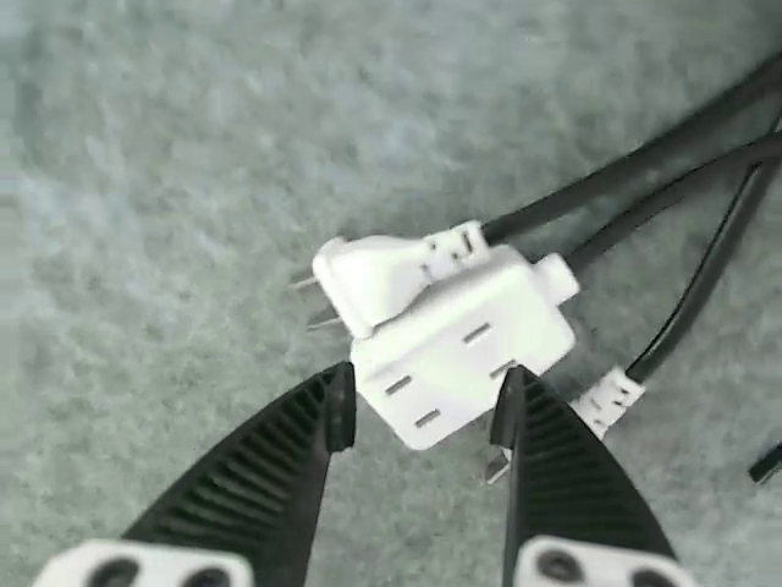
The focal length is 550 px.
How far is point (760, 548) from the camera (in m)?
0.185
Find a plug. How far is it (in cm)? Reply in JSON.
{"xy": [370, 278], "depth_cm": 13.1}
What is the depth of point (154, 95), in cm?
13.0
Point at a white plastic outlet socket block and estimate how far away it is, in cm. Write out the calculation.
Location: (433, 366)
Edges: (374, 408), (569, 272)
Apparent size = √((569 - 374)² + (408 - 272)²) = 238 px
Actual size ≈ 5.9 cm
Distance from the camera = focal length · actual size / apparent size = 550 · 5.9 / 238 = 13.6 cm
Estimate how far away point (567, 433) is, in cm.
10.4
